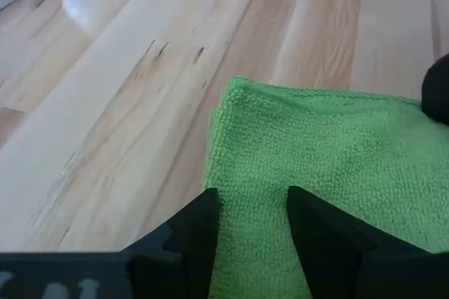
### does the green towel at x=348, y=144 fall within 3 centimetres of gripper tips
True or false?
False.

